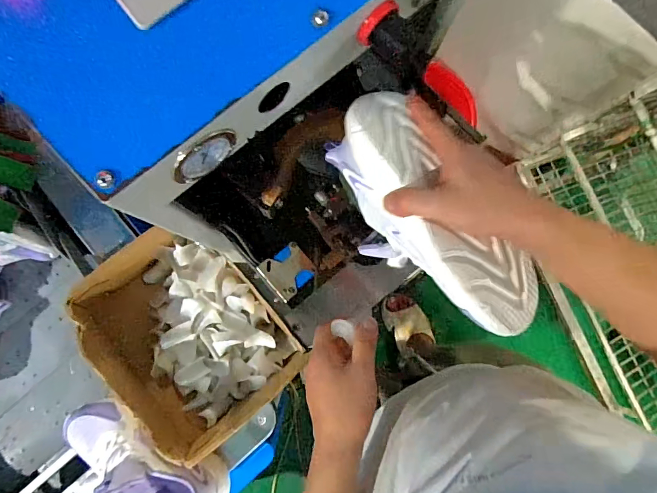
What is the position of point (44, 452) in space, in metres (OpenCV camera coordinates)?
(-0.545, 0.392, 0.764)

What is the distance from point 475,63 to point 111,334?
1.089 m

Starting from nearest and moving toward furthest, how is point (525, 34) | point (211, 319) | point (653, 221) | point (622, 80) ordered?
point (211, 319) → point (622, 80) → point (525, 34) → point (653, 221)

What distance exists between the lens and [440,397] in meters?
0.436

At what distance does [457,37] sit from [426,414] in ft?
3.314

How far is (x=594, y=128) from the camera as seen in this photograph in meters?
0.946

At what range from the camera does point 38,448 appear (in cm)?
76.7

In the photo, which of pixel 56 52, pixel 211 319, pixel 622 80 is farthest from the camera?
pixel 622 80

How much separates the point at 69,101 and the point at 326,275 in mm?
513

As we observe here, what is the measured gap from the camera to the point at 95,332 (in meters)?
0.627

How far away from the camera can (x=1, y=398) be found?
0.747 meters

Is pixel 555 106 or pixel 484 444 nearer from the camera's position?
pixel 484 444

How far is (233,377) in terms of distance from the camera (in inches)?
26.66

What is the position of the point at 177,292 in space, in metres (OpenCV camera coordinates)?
(-0.253, 0.076, 0.670)

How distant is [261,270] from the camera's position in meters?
0.517

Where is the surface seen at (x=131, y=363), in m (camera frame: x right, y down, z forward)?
(-0.330, 0.195, 0.671)

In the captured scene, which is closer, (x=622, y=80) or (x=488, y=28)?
(x=622, y=80)

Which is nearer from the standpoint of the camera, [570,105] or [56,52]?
[56,52]

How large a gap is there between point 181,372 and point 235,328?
0.112m

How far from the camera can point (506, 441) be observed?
35.4cm

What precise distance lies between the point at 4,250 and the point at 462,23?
1.134 metres

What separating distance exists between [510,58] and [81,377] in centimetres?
120.7

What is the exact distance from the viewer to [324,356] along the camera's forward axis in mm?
439
